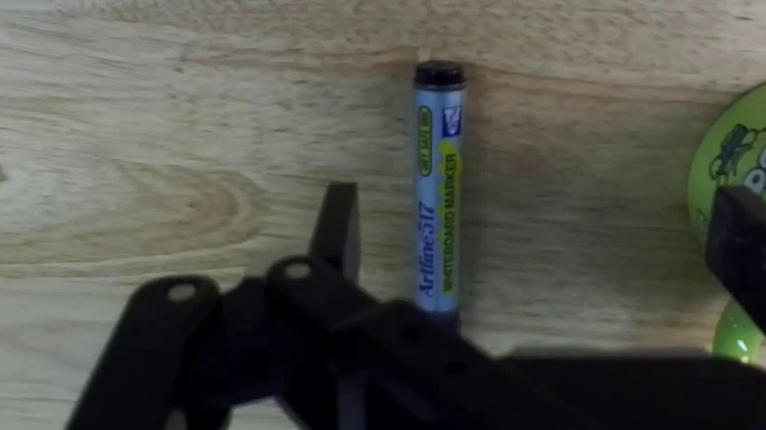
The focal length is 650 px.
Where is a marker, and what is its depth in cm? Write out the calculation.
Position in the image: (437, 82)
Edges: (416, 193), (460, 194)
Span in pixels = sqrt((460 - 416)**2 + (194 - 193)**2) = 44 px
True span ~ 1.5 cm
Depth = focal length * true span / span in pixels = 650 * 1.5 / 44 = 22.2 cm
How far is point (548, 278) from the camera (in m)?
0.254
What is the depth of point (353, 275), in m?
0.139
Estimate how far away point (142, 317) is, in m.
0.101
